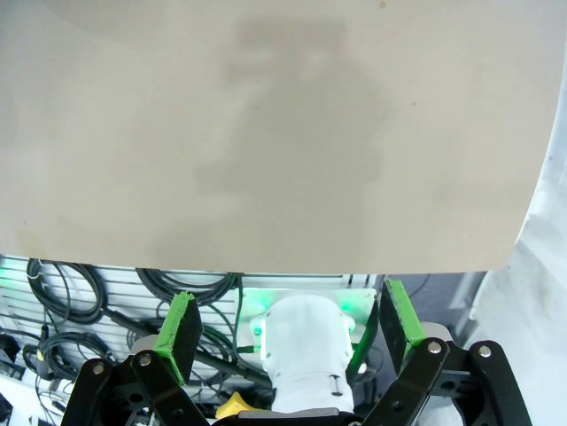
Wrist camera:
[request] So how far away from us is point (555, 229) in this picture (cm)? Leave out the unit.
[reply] 97.8
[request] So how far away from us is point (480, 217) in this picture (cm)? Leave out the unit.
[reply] 30.4
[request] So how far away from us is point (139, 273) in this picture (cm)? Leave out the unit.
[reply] 49.5
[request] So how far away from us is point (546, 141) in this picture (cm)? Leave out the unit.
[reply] 26.1
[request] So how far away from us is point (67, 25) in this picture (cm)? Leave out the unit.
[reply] 19.6
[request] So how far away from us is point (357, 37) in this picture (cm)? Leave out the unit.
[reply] 22.0
